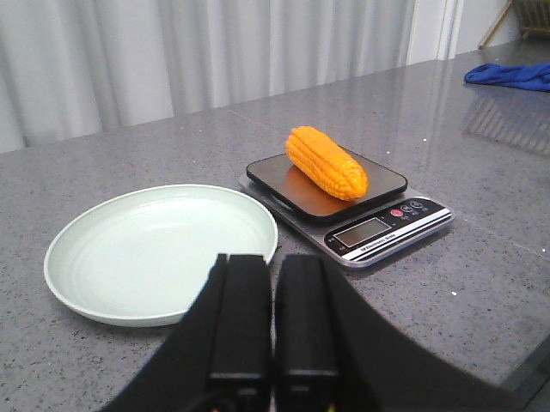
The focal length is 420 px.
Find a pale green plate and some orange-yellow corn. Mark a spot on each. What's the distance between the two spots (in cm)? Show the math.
Pale green plate: at (103, 250), depth ~ 39.9 cm
Orange-yellow corn: at (325, 161), depth ~ 43.2 cm
Offset in the image plane ~ 23.0 cm
Depth offset = 43.2 - 39.9 = 3.3 cm
Straight-line distance = sqrt(offset in the image plane**2 + depth offset**2) = sqrt(23.0**2 + 3.3**2) = 23.2 cm
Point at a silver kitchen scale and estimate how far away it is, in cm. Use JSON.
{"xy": [369, 231], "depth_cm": 39.8}
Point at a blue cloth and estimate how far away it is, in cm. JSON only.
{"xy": [512, 75], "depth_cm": 93.0}
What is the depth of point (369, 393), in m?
0.064
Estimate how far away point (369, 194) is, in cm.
43.4
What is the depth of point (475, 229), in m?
0.422
